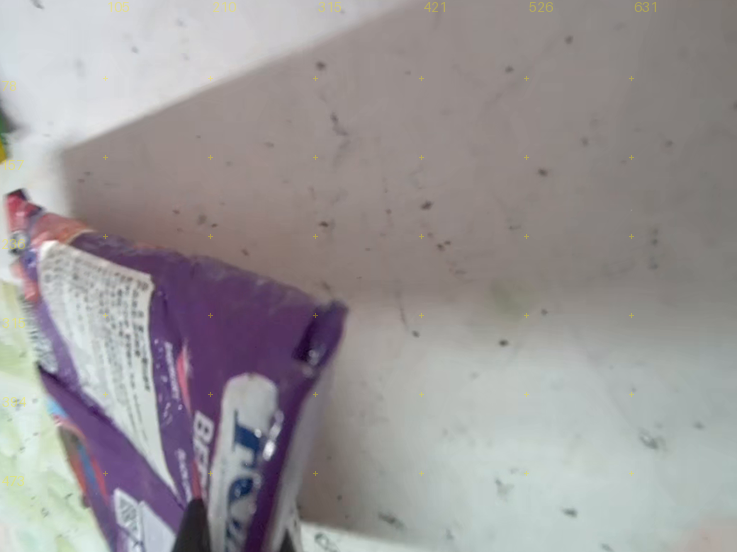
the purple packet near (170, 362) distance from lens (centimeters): 9
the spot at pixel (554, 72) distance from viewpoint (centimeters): 11
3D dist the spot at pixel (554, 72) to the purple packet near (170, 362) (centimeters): 10
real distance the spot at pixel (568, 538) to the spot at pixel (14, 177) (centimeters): 22
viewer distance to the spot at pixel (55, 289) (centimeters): 12
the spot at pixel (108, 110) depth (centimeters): 15
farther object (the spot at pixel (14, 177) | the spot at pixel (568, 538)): spot at pixel (14, 177)
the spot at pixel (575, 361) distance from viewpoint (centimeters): 13
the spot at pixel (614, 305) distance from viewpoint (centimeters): 12
